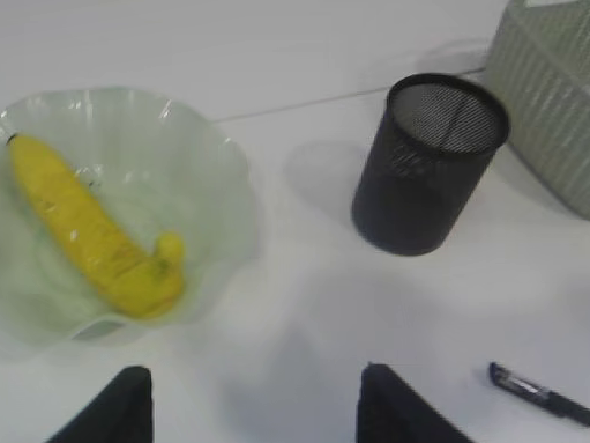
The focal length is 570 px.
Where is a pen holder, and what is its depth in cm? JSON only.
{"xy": [428, 161], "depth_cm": 37.1}
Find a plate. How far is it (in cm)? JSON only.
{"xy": [222, 170], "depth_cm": 41.7}
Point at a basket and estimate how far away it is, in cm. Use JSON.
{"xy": [558, 102], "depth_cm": 44.3}
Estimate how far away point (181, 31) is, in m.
0.585
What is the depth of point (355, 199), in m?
0.451
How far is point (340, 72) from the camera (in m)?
0.565
